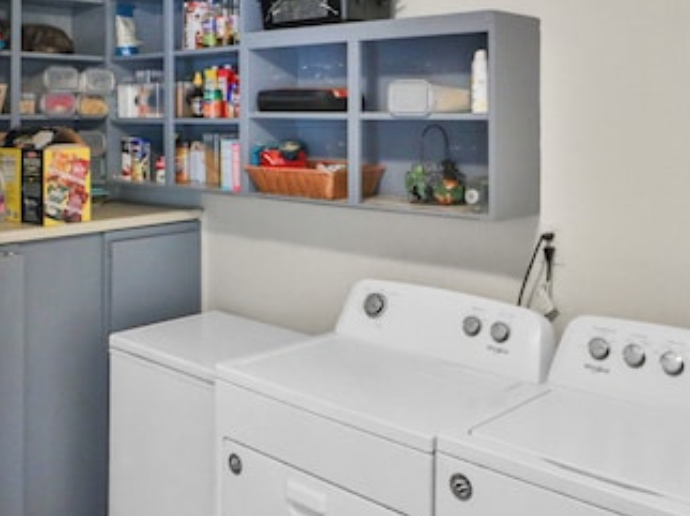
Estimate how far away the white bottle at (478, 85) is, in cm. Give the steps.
Edge pixels: (479, 48), (479, 113)
Actual size: about 18.4 cm
Apparent size = 113 - 48 = 65 px
Focal length: about 880 px
Depth = focal length * actual size / apparent size = 880 * 18.4 / 65 = 249.1 cm
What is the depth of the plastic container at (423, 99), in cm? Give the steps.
Edge pixels: (385, 97), (470, 97)
Actual size: about 24.9 cm
Apparent size = 470 - 385 = 85 px
Depth = focal length * actual size / apparent size = 880 * 24.9 / 85 = 257.8 cm
